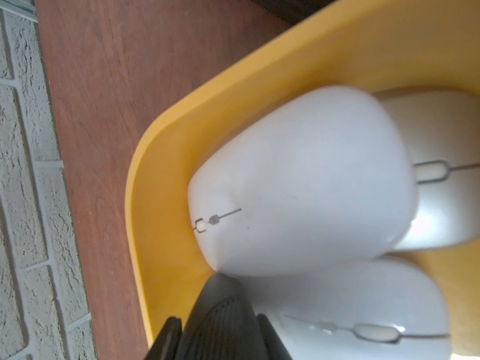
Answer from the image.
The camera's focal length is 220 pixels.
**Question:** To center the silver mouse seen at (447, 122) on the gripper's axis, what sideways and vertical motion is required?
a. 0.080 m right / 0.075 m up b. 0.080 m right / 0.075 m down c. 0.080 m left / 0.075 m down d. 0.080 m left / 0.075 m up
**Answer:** a

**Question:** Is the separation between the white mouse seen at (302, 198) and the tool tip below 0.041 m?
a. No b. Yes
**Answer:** a

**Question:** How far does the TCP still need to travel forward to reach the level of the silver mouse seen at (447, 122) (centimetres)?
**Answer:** 1.8 cm

